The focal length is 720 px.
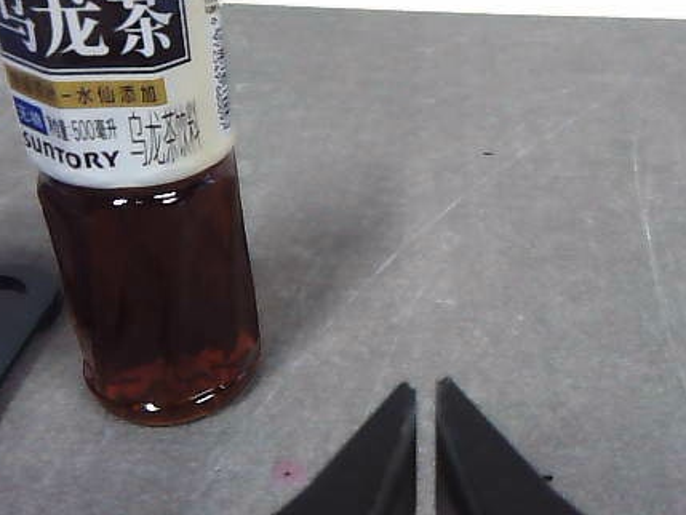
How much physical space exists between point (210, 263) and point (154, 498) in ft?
0.258

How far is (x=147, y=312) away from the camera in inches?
9.54

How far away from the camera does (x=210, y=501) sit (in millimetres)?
245

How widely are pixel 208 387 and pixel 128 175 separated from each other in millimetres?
90

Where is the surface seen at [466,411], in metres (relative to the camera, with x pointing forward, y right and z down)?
(0.107, 0.018, 0.023)

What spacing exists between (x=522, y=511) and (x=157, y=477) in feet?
0.646

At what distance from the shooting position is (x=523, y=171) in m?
0.421

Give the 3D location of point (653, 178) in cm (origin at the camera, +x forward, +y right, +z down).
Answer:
(41.5, 18.5, -4.7)

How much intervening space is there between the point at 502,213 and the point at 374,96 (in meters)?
0.168

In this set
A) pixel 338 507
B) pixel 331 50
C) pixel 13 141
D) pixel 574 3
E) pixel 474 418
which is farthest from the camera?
pixel 574 3

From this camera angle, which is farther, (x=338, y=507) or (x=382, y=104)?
(x=382, y=104)

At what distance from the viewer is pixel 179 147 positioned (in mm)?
213

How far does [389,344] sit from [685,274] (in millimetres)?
154

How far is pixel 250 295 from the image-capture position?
0.890 feet

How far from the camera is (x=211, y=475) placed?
25.3 centimetres

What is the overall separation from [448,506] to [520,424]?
173 millimetres

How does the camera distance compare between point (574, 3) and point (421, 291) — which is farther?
point (574, 3)

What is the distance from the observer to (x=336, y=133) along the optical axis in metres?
0.463

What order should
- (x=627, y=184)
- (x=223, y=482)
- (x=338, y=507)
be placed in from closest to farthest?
1. (x=338, y=507)
2. (x=223, y=482)
3. (x=627, y=184)

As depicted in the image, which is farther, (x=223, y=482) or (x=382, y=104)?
(x=382, y=104)

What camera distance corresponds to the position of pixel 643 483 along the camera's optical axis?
0.797 feet

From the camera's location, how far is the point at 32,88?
7.92 inches

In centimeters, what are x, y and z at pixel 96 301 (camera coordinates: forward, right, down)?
(24.2, -7.8, 1.4)
